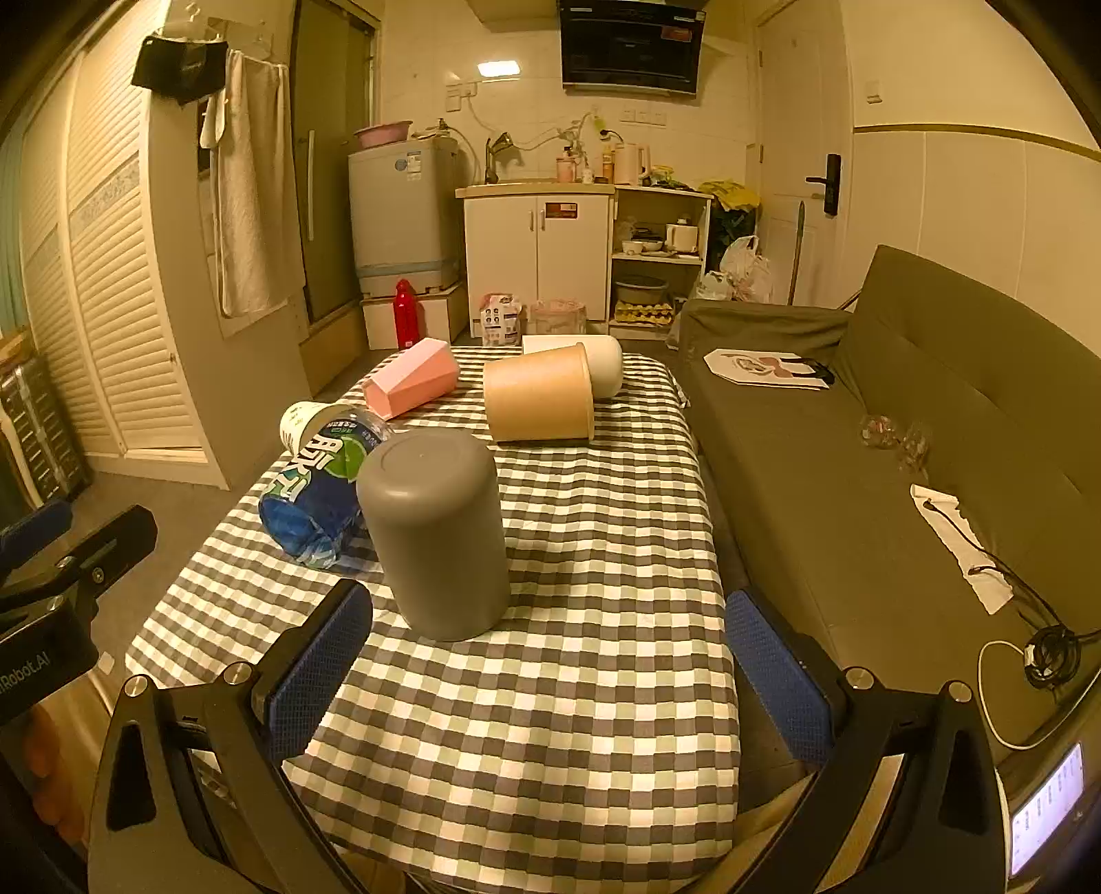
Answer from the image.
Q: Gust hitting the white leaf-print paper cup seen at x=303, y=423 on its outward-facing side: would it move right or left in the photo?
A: right
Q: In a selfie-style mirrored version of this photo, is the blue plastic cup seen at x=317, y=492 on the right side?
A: yes
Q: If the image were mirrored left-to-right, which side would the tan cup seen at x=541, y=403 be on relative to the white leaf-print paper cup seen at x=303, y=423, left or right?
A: left
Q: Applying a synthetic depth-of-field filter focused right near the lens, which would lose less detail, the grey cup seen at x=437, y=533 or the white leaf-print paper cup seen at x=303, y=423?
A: the grey cup
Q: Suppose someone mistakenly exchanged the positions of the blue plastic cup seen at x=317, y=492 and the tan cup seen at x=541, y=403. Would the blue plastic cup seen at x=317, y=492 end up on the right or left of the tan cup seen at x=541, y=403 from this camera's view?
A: right
